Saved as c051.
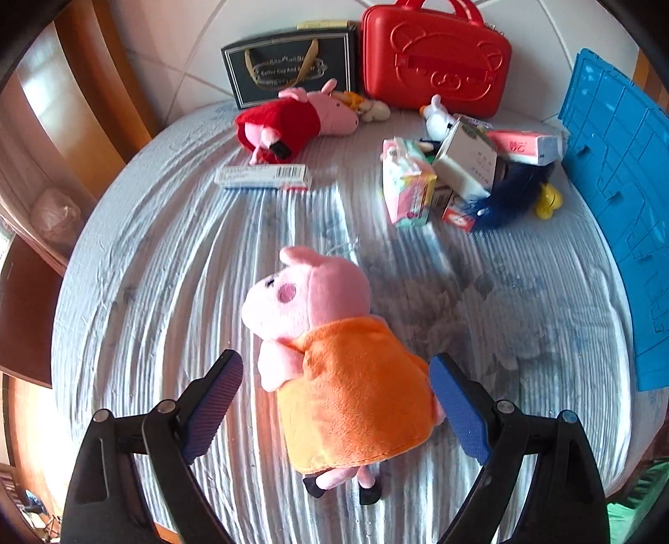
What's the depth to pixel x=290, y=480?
186 mm

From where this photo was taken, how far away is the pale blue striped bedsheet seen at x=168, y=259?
303 mm

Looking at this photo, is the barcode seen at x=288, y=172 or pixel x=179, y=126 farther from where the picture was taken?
pixel x=179, y=126

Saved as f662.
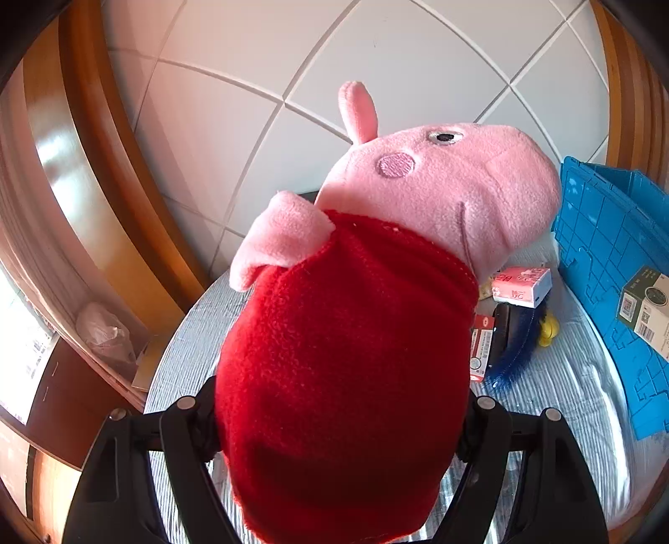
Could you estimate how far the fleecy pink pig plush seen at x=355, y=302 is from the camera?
69 mm

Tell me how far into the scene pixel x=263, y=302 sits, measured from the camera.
71 mm

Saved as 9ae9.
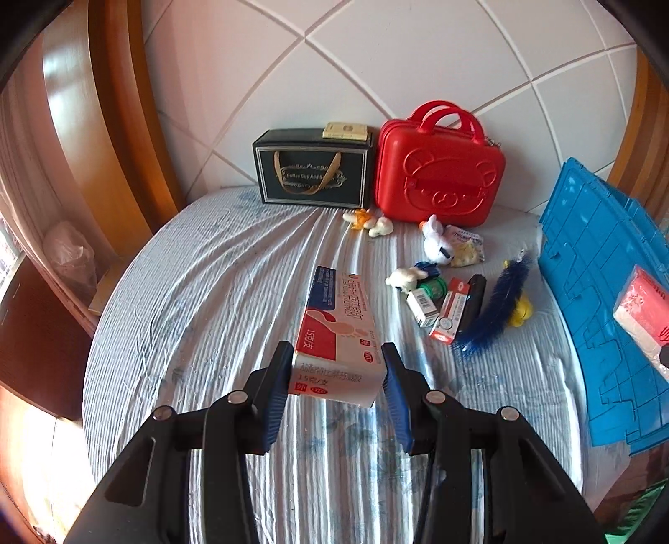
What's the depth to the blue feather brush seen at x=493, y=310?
403 mm

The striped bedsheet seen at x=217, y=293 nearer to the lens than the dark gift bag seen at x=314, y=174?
yes

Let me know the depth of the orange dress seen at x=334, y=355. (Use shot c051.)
161 mm

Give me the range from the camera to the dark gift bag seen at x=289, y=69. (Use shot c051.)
384 mm

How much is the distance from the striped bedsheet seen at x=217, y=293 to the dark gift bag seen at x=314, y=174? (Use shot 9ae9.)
343 mm

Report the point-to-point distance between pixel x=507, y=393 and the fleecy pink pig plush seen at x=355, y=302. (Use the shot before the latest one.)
446 mm

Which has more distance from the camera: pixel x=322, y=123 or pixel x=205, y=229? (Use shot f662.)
pixel x=205, y=229

